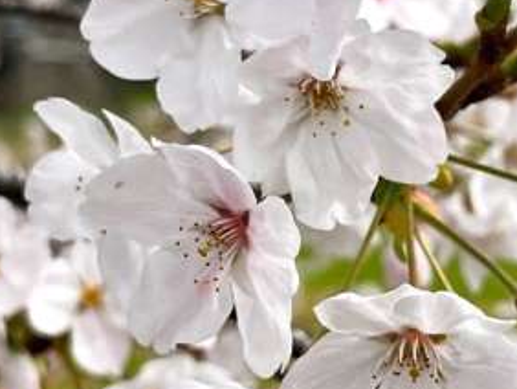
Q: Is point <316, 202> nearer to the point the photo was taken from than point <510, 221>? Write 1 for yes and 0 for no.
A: 1
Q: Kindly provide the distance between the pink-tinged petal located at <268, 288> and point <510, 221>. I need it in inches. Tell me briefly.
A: Approximately 4 inches.
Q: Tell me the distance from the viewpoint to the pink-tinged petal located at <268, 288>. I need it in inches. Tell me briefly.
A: 10 inches, roughly.
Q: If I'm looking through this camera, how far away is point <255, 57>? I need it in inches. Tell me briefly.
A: The depth is 10 inches.
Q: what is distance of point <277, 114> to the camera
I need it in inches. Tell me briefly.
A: About 10 inches from the camera.
